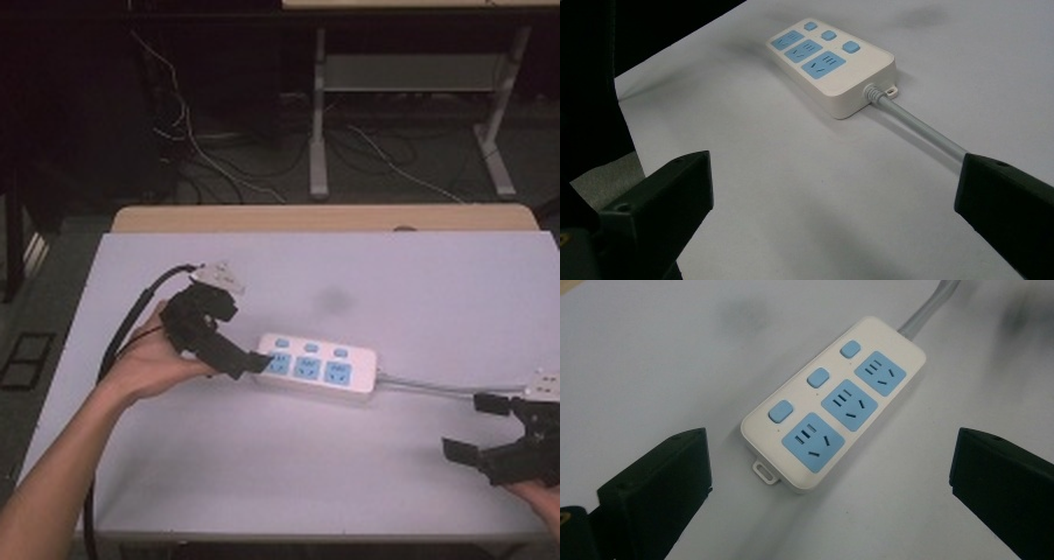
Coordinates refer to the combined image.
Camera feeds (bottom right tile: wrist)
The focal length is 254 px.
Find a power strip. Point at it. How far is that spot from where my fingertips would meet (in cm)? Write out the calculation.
Where the fingertips would meet: pixel (828, 437), depth ≈ 11.4 cm
Power strip: pixel (834, 405), depth ≈ 19.7 cm
Forward = object depth − fingertip depth = 19.7 − 11.4 = 8.3 cm
Right of the fingertips ≈ 1.2 cm
Down from the fingertips ≈ -1.9 cm
Straight-line distance = √(forward² + right² + down²) = √(8.3² + 1.2² + (-1.9)²) = 8.6 cm
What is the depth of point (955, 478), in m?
0.089
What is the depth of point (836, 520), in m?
0.191
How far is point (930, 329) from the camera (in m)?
0.278
